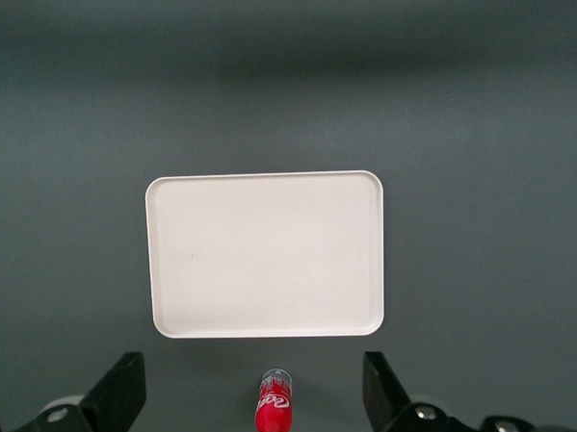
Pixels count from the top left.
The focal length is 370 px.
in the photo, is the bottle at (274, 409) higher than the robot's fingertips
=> no
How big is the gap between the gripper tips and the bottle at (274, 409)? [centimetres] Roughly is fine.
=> 41cm
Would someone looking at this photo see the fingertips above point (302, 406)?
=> yes
